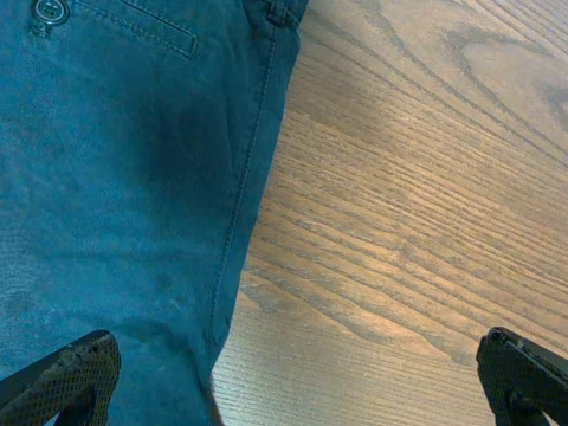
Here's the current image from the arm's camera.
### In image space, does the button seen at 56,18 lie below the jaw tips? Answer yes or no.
no

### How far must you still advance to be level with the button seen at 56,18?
~138 millimeters

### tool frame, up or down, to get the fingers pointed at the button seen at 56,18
up

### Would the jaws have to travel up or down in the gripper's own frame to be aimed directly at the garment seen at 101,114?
up

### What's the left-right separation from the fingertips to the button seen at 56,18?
left 119 millimeters

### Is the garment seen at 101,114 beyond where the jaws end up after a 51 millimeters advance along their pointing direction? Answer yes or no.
yes

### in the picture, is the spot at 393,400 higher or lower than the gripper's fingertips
lower

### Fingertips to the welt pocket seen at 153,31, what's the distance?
~188 millimeters

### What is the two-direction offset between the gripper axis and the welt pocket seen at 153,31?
left 79 millimeters, then up 70 millimeters

